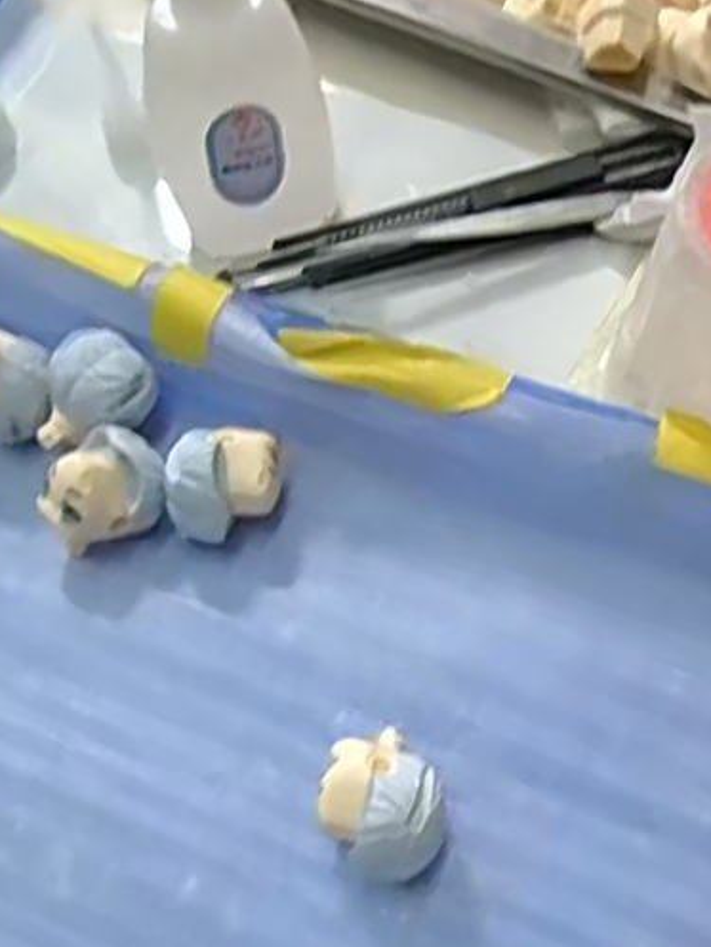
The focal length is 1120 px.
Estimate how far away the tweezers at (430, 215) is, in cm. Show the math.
Edge pixels: (223, 278), (692, 140)
Physical span across the line of sight ≈ 12.9 cm
Apparent span = √((692 − 223)² + (278 − 140)²) = 489 px
Distance = focal length × physical span / apparent span = 1120 × 12.9 / 489 = 29.5 cm
